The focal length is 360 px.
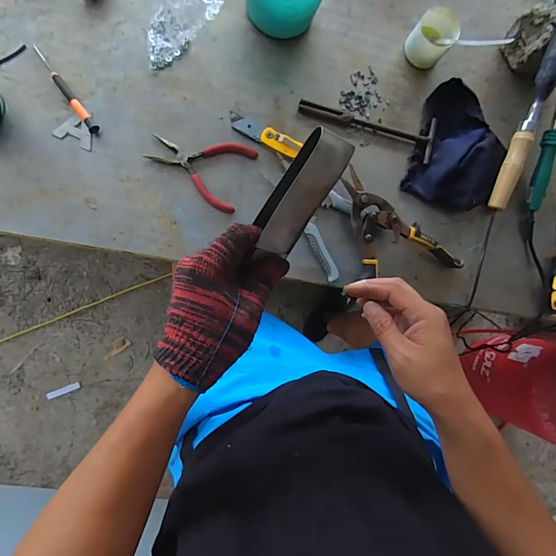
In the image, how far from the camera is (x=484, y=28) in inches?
23.81

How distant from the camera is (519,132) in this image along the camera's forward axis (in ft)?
1.84

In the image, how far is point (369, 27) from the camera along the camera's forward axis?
582 mm

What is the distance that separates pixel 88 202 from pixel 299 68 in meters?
0.38

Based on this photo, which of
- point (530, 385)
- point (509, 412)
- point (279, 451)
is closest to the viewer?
point (279, 451)

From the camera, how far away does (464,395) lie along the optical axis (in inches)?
12.49

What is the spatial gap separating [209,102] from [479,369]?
4.014 feet

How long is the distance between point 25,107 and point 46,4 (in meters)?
0.16

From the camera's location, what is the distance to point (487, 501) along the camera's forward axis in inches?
12.40

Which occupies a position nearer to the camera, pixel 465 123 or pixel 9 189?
pixel 9 189

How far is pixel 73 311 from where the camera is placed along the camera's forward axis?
1.18m

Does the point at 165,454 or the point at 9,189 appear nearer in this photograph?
the point at 165,454

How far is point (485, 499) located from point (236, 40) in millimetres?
656

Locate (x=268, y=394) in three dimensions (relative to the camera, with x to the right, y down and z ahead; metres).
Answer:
(-0.012, 0.150, 0.461)

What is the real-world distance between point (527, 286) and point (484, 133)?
265 millimetres

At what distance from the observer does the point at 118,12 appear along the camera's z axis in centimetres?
52.5

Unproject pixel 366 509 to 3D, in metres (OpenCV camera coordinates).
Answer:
(0.077, 0.201, 0.310)

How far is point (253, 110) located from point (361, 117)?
0.566 ft

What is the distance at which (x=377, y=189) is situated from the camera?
0.56 m

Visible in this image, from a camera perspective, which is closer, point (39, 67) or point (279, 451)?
point (279, 451)

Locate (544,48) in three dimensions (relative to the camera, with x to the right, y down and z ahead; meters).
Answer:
(0.412, -0.355, 0.551)

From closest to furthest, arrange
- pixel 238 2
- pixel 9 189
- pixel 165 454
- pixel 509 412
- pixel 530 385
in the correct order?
pixel 165 454, pixel 9 189, pixel 238 2, pixel 530 385, pixel 509 412

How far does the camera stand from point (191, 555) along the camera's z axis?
271mm
